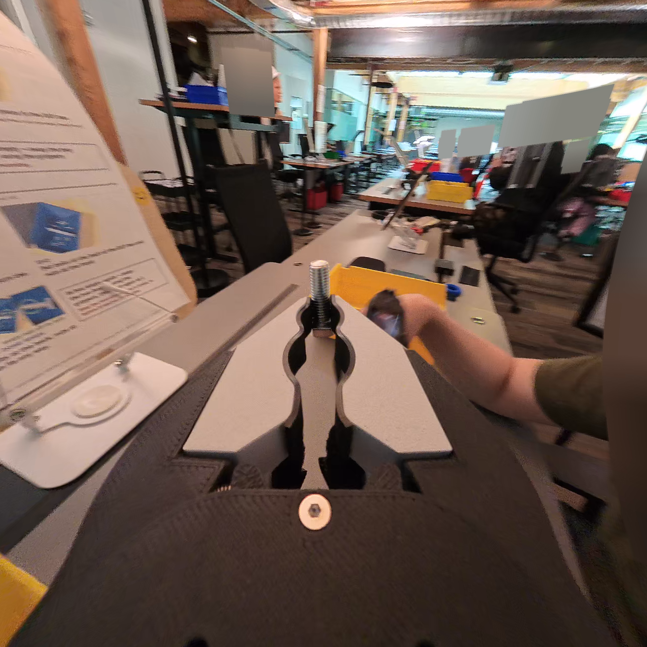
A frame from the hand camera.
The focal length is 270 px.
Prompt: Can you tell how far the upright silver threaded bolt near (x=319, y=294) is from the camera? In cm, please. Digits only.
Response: 12.9

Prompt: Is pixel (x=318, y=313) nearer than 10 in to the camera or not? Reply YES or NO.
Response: YES

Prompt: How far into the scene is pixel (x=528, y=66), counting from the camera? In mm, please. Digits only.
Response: 4813

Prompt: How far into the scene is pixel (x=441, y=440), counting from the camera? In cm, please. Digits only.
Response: 6.6

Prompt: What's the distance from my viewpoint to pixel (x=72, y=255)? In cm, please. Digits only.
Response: 31.6

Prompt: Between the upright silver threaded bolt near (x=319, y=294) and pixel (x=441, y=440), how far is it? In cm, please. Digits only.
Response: 8.2

